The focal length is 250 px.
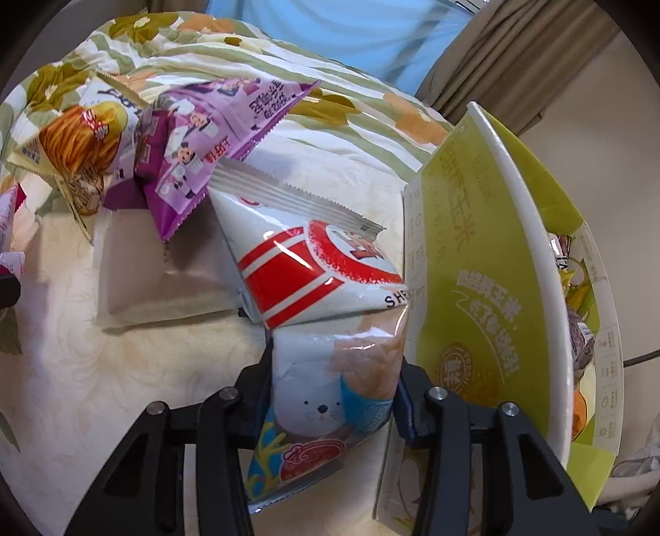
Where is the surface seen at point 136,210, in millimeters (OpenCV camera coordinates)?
(-115, -41, 111)

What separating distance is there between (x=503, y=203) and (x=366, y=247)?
79mm

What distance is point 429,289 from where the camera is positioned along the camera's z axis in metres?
0.159

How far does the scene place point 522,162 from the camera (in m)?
0.176

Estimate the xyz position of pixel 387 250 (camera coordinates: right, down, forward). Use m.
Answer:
(0.047, -0.026, 0.209)

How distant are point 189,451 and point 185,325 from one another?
2.92 inches

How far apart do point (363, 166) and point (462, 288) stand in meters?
0.184

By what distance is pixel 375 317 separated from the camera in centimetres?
7.5

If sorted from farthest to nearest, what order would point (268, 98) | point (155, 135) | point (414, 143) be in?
point (414, 143) → point (268, 98) → point (155, 135)

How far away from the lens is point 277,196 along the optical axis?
84 millimetres

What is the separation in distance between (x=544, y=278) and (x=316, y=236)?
8.8 cm

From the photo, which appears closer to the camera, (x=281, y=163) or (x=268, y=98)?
(x=268, y=98)

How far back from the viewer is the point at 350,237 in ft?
0.300

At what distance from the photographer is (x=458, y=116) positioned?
1.023 meters

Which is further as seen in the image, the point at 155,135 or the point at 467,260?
the point at 467,260

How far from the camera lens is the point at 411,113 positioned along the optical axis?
26.81 inches

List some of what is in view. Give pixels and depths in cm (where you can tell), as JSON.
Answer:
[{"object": "cream bedsheet", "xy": [83, 371]}, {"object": "seal-print snack bag", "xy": [330, 371], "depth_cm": 6.9}, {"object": "purple bag", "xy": [215, 136], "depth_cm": 9.5}, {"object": "pale flat packet", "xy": [165, 285], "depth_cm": 10.6}, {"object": "yellow-green box", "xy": [474, 268], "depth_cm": 11.8}]

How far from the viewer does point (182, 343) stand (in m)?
0.123
